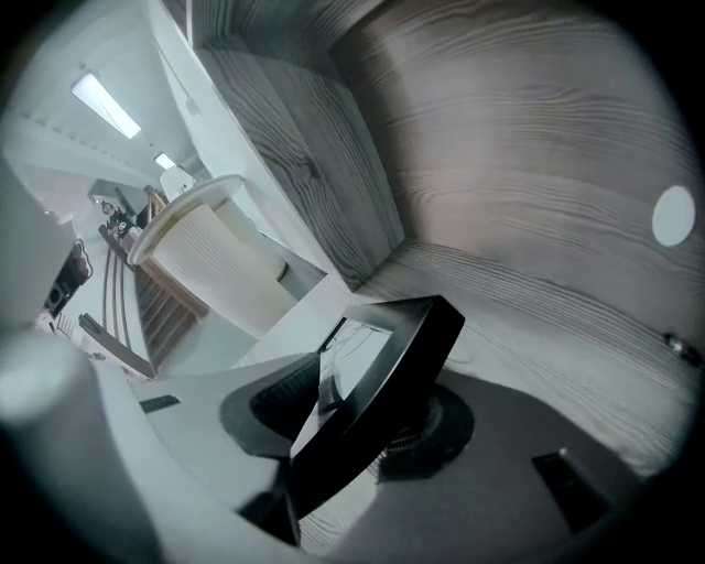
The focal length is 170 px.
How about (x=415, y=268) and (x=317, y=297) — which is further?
(x=317, y=297)

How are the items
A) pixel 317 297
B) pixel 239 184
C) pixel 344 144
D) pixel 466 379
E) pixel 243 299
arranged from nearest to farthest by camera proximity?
pixel 466 379 → pixel 344 144 → pixel 317 297 → pixel 243 299 → pixel 239 184

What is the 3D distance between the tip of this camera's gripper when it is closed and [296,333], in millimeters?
136

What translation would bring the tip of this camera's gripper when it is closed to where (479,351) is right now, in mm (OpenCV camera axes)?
(120, 13, 10)

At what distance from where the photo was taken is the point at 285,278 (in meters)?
1.36

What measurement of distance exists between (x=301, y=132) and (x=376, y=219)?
0.13 meters

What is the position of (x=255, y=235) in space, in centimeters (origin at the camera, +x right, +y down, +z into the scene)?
(-83.0, -36.4, 132.2)

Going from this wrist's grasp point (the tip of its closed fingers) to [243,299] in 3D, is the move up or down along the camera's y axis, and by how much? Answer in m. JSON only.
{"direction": "down", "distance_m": 0.039}

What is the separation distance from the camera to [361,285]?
23.5 centimetres

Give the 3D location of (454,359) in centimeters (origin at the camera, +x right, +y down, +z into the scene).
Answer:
(9.2, 7.3, 12.3)

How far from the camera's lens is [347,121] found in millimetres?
141

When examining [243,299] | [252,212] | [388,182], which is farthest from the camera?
[252,212]

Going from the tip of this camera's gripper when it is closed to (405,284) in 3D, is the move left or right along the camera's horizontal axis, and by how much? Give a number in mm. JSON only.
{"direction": "right", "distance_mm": 78}

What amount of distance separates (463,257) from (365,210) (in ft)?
0.46

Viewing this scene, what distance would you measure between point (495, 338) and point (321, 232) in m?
0.20

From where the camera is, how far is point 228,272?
21.74 inches

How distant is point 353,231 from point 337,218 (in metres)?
0.03

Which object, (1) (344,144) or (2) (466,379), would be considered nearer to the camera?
(2) (466,379)

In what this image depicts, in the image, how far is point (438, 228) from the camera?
204 millimetres

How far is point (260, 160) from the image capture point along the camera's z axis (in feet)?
0.39

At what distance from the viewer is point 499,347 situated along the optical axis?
0.11 m

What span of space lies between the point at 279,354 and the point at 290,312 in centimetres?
7.2

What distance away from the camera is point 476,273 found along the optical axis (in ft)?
0.55

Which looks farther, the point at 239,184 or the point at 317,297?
the point at 239,184

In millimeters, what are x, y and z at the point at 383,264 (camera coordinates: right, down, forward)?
(51, -18, 244)

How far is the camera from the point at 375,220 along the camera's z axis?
212mm

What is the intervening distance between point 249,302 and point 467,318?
73.3 centimetres
